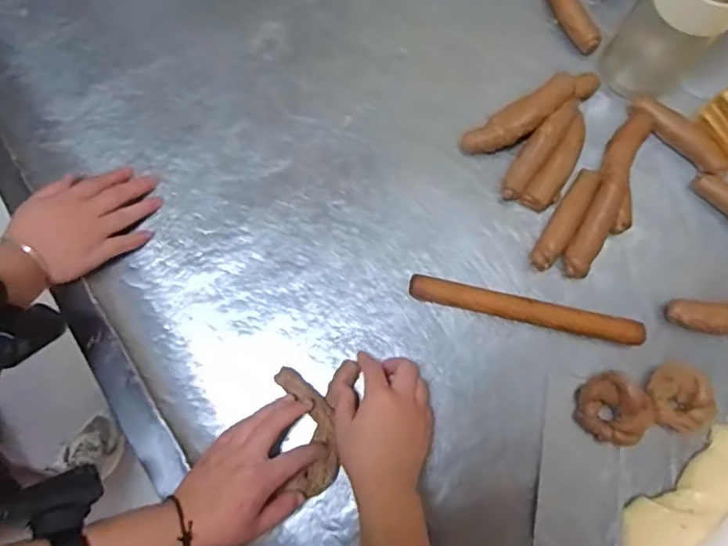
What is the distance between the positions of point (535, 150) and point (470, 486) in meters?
0.359

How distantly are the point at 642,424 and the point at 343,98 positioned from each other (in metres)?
0.467

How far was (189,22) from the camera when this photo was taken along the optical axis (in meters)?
0.683

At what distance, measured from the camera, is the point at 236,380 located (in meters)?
0.607

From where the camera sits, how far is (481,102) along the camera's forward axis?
2.198 ft

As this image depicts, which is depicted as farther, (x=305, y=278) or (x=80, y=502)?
(x=305, y=278)

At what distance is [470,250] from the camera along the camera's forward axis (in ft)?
2.085

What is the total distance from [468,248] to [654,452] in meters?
0.279

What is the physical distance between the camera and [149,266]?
631 mm

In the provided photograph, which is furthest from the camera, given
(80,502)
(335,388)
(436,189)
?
(436,189)

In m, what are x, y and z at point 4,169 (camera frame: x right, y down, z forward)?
(-0.397, -0.115, 0.648)

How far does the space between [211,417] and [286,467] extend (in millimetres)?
113

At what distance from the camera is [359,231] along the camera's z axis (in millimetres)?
641

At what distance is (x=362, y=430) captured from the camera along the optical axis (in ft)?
1.697

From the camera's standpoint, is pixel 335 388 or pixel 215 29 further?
pixel 215 29

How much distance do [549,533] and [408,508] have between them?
0.173 m

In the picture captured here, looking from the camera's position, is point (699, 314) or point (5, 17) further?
point (5, 17)

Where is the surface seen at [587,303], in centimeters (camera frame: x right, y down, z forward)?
(23.8, 3.2, 62.4)

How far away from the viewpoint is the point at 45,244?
59.1 cm

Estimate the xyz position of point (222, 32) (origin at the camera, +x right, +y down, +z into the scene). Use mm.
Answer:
(-165, -281, 686)

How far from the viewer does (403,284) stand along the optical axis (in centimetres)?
62.7

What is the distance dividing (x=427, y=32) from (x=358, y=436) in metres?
0.476

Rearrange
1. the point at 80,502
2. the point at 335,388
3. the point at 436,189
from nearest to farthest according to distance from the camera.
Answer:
the point at 80,502 < the point at 335,388 < the point at 436,189
